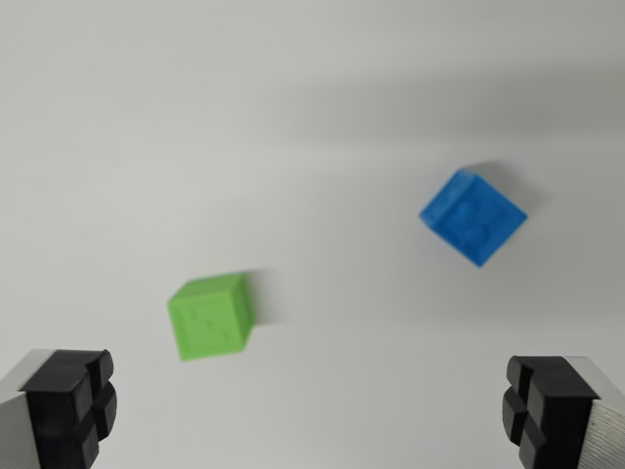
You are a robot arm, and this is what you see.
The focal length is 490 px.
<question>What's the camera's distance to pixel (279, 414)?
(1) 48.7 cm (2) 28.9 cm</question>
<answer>(1) 48.7 cm</answer>
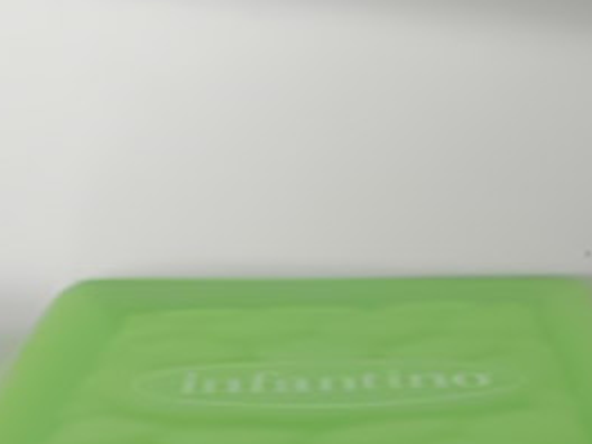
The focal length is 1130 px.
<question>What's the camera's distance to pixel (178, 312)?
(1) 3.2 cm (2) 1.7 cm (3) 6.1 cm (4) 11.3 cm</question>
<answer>(4) 11.3 cm</answer>
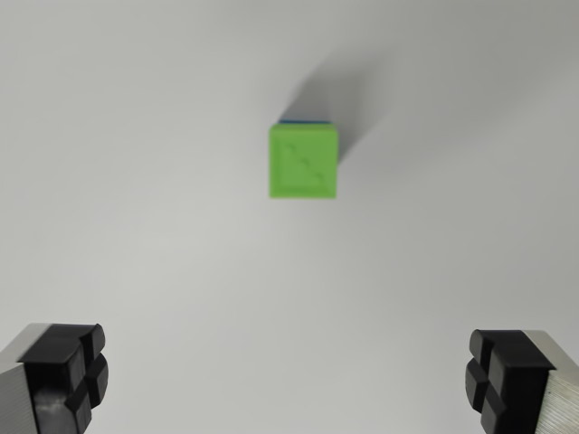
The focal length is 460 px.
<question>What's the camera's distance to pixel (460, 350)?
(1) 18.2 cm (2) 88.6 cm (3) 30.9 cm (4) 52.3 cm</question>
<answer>(4) 52.3 cm</answer>
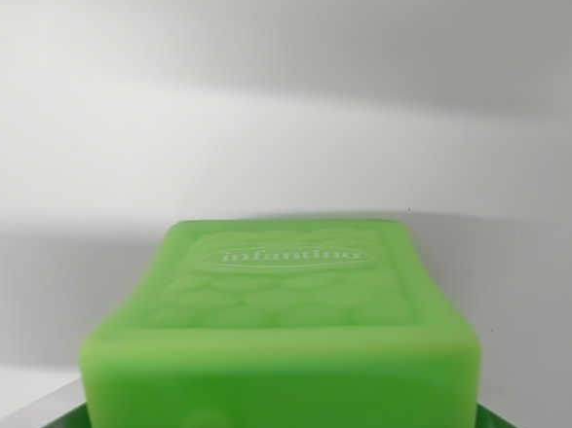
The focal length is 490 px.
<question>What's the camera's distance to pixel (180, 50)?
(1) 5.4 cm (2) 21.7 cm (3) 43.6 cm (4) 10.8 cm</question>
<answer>(4) 10.8 cm</answer>
